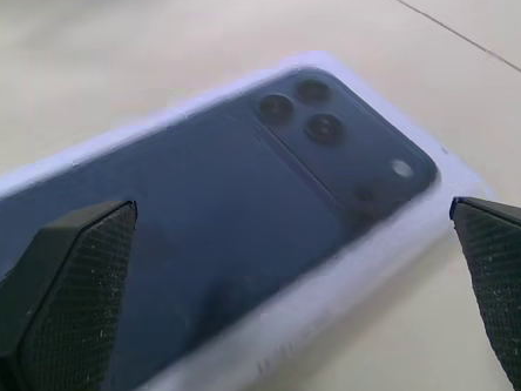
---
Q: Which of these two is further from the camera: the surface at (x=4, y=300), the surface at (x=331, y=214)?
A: It would be the surface at (x=331, y=214).
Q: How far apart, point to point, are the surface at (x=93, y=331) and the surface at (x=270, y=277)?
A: Somewhere around 7.6 centimeters.
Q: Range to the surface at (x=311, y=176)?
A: Looks like 17.2 centimeters.
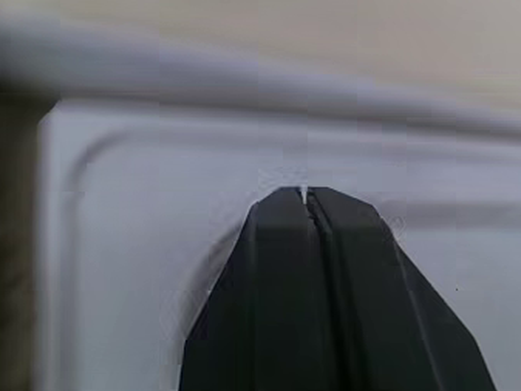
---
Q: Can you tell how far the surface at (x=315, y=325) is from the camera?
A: It's about 6.5 centimeters away.
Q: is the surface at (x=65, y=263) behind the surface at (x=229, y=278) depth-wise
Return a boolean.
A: True
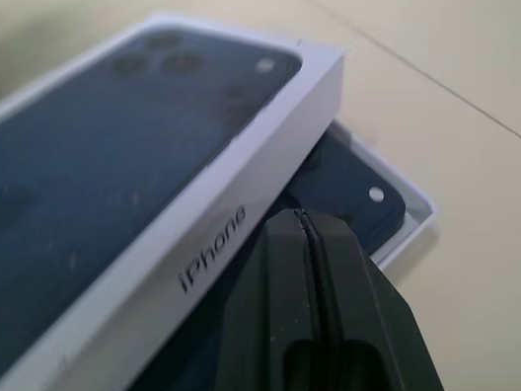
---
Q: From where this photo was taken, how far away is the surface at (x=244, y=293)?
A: Approximately 6.7 centimeters.
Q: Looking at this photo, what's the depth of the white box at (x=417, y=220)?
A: The white box at (x=417, y=220) sits about 17.0 centimeters away.
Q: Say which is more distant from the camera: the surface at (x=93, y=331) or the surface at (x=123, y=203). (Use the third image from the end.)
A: I think the surface at (x=123, y=203).
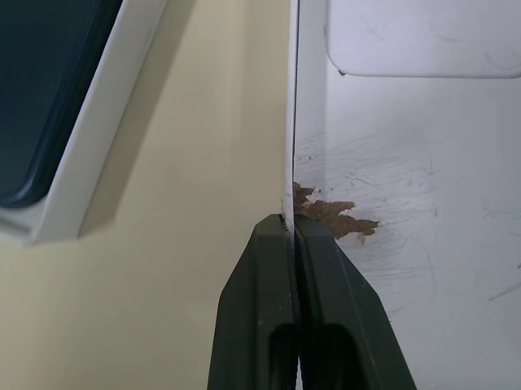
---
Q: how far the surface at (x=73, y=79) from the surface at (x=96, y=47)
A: ~1.4 centimeters
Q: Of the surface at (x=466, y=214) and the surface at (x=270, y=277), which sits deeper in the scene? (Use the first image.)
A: The surface at (x=270, y=277) is further.
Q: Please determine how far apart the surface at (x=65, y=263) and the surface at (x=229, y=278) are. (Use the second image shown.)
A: It comes to 3.5 centimeters.
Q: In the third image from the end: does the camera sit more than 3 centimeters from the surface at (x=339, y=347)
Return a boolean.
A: True
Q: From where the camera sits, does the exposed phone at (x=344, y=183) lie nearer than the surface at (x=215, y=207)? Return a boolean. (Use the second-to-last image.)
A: False
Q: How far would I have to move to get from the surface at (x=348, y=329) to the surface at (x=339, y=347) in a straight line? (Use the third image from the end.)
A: Around 0.2 centimeters, point to point.
